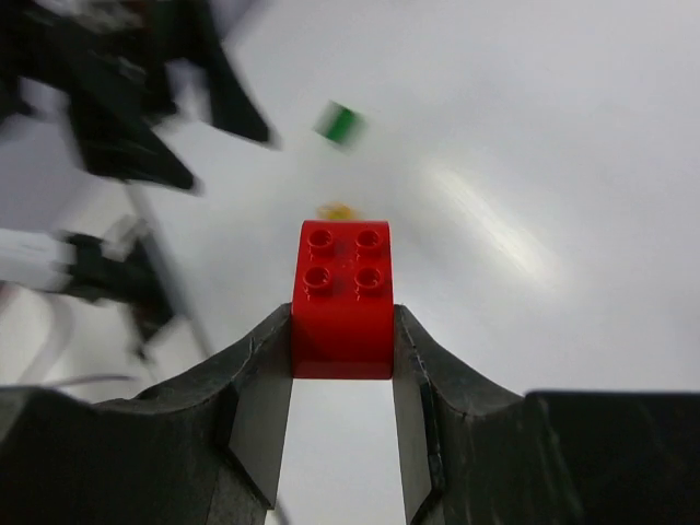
Q: Tell me the depth offset from the point at <680, 206> to the point at <242, 330>. Measure in millimeters. Tell me briefly.
A: By about 205 mm.
Q: the depth at the point at <161, 21>, in millimeters? Tell me briefly.
A: Maybe 296 mm.
Q: How far is the point at <453, 179> from where the picture was taken, in millimeters? Tell me briefly.
A: It's roughly 478 mm from the lens.
